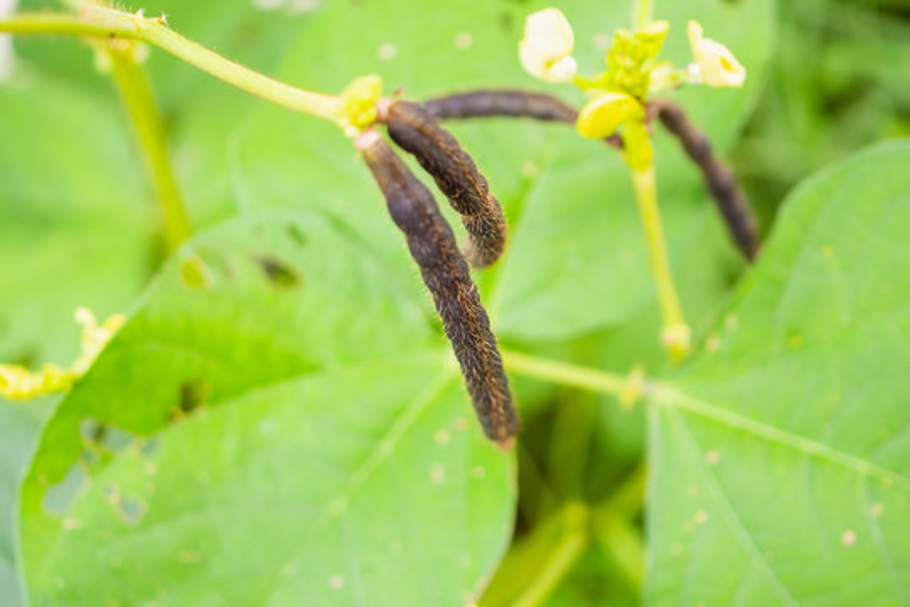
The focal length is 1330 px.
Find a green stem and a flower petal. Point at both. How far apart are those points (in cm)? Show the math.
Green stem: pixel (150, 142), depth: about 29.4 cm
Flower petal: pixel (715, 59), depth: about 19.7 cm
Difference in the image plane: about 10.6 cm
Depth difference = 29.4 - 19.7 = 9.7 cm
Straight-line distance = sqrt(difference in the image plane^2 + depth difference^2) = sqrt(10.6^2 + 9.7^2) = 14.4 cm
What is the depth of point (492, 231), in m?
0.198
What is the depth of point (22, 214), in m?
0.369
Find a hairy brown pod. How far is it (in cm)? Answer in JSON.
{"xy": [447, 285], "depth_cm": 19.1}
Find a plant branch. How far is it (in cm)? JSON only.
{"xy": [661, 262], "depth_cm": 25.5}
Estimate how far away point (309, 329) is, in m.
0.256
